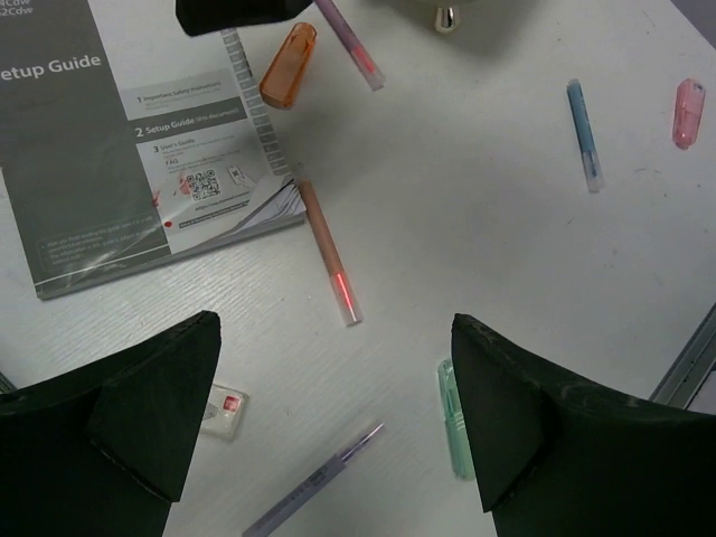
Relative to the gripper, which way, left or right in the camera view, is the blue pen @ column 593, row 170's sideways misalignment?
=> right
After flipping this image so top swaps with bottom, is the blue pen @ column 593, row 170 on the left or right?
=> right
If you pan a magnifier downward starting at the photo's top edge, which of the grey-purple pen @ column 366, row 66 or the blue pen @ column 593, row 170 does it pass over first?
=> the grey-purple pen
